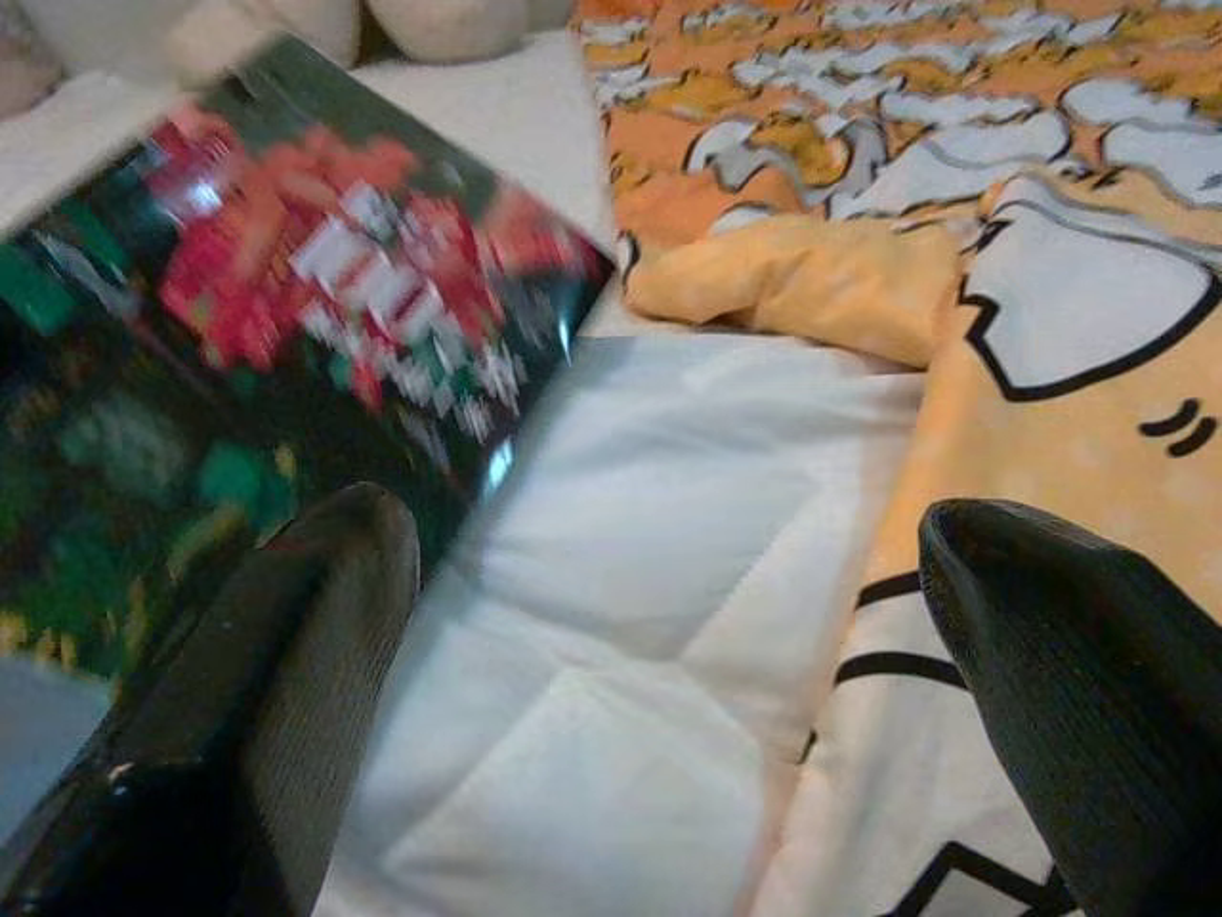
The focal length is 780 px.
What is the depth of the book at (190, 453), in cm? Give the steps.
True size ~ 19.8 cm
Endpoints: (53, 661), (411, 119)
Size in pixels = sqrt((411 - 53)**2 + (661 - 119)**2) = 650 px
Distance = focal length * true size / size in pixels = 780 * 19.8 / 650 = 23.8 cm
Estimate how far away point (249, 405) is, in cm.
21.8
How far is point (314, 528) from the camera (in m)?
0.087
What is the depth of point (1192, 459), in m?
0.243
